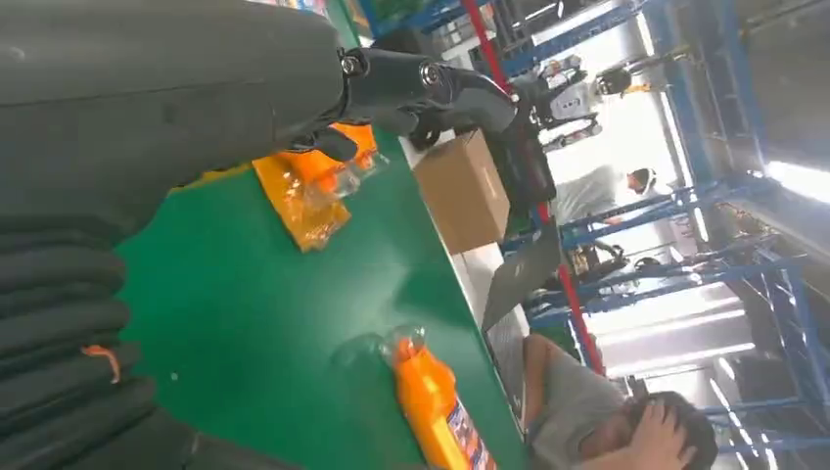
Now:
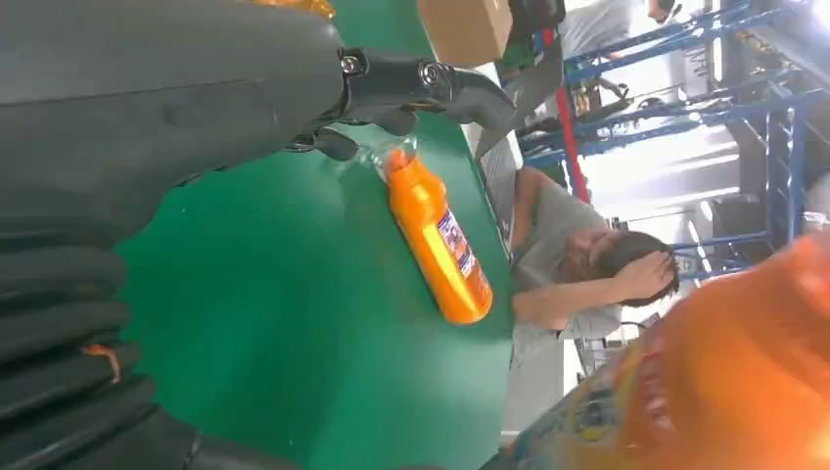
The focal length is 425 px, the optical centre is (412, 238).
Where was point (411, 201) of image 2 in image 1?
[419, 393]
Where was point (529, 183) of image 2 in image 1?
[537, 351]
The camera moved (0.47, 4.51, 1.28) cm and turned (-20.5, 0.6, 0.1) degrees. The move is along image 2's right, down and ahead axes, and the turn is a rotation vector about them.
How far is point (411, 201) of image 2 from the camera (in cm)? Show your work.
Match in image 1: (419, 393)
Lens distortion: small
With the camera's turn undone = (419, 393) rotated by (20.5, -0.6, -0.1) degrees = (414, 235)
Shift in y = 235 - 201 = 34 px
Pixels from centre = 235 - 238 = -3 px
Depth = (focal length * move down - pixels from centre * move ahead) / shift = (425 * 4.51 - (-3) * 1.28) / 34 = (1916.75 - (-3.84)) / 34 = 1920.59 / 34 = 56.5 cm
